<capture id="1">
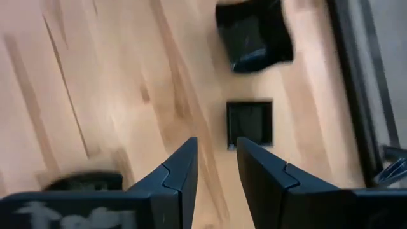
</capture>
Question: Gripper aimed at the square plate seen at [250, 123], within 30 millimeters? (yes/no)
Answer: No.

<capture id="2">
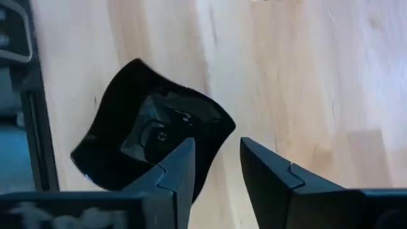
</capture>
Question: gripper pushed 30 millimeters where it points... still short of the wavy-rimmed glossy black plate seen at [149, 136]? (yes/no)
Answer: Yes.

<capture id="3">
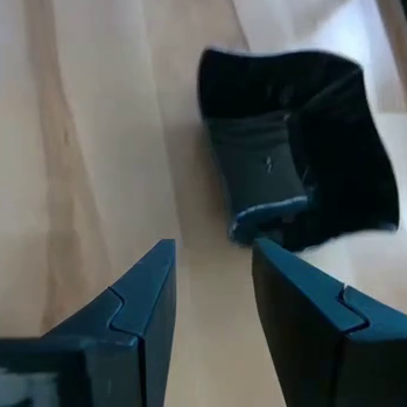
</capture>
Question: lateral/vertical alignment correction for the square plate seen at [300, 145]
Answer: Right: 48 millimeters, then up: 11 millimeters.

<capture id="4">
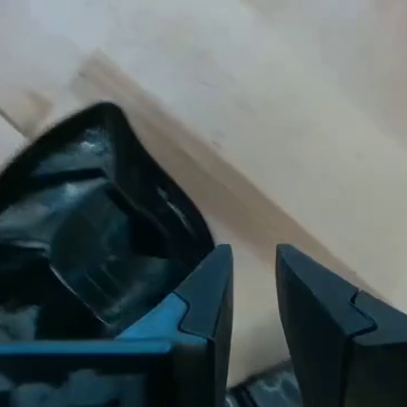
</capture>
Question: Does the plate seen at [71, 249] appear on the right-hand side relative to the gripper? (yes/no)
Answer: No.

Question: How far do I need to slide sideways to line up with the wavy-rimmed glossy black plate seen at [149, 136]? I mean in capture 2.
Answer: Left: 54 millimeters.

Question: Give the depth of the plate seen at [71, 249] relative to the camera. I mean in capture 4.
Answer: Approximately 125 millimeters.

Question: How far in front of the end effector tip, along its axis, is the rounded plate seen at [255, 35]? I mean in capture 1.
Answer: Approximately 192 millimeters.

